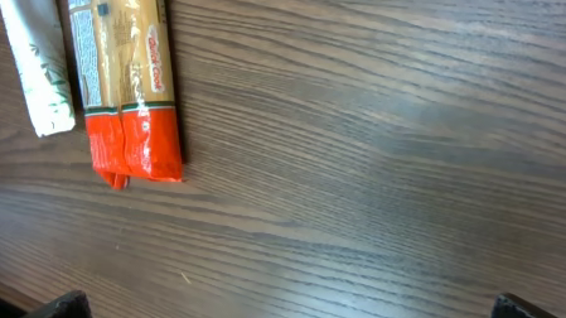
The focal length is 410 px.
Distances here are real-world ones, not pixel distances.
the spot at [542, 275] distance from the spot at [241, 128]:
23.4 centimeters
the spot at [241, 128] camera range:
32.4 centimeters
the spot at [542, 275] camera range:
26.0 centimeters
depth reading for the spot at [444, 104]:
26.7 centimeters
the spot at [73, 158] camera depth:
39.5 centimeters
